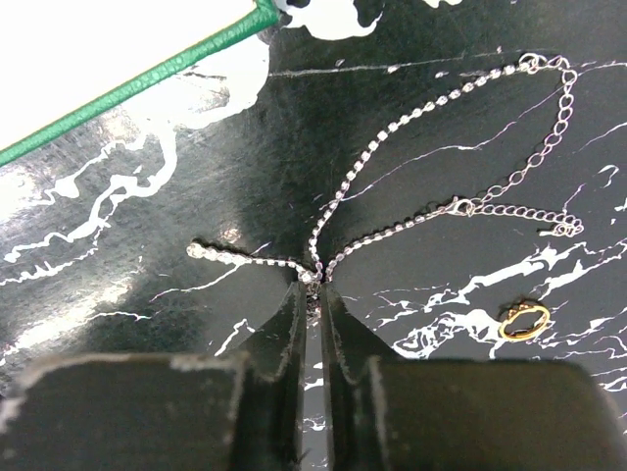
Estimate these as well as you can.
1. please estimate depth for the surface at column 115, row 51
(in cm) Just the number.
9.9
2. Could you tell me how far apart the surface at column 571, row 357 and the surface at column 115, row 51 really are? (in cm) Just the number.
22.4
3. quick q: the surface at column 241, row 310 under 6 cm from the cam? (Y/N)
N
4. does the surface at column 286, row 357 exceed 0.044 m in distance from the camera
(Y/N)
Y
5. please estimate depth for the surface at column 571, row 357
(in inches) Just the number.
7.3
